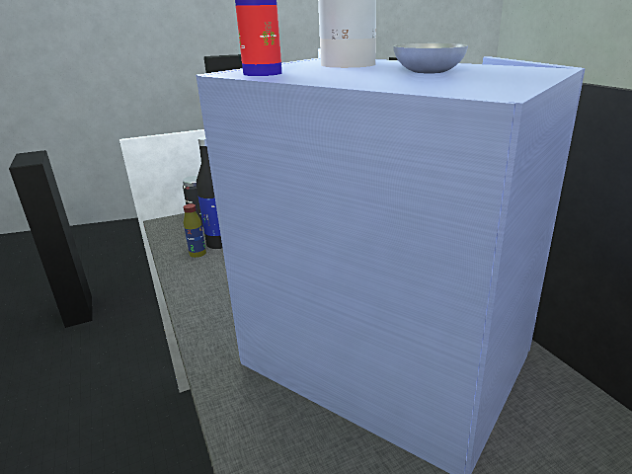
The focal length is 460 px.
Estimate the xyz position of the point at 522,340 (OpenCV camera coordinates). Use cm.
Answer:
(34.4, 17.2, 74.2)

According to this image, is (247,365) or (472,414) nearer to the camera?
(472,414)

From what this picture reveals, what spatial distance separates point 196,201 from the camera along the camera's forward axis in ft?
4.58

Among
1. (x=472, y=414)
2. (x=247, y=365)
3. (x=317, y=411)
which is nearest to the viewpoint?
(x=472, y=414)

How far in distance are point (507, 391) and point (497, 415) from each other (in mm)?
48

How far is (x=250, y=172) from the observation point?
2.146 ft

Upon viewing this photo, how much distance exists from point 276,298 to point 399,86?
37.6 cm

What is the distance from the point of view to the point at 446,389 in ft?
1.91

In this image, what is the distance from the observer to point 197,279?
115.6 cm

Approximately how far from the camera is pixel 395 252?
549 millimetres

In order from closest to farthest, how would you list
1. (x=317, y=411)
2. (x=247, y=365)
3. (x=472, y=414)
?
(x=472, y=414) → (x=317, y=411) → (x=247, y=365)

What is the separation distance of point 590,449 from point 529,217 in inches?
15.00

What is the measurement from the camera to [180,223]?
147.0 centimetres

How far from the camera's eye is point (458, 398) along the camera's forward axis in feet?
1.89

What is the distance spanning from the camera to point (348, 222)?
578 mm

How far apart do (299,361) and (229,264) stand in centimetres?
19.7

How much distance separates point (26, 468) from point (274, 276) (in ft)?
5.45

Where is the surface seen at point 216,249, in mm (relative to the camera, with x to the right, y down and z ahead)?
(-274, 34, 1299)

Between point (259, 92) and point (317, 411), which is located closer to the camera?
point (259, 92)

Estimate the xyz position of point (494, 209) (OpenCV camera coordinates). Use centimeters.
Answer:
(18.0, -2.7, 45.1)

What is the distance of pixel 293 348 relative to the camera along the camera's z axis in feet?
2.46

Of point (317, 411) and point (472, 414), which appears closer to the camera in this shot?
point (472, 414)

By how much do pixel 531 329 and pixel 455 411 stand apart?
305 mm
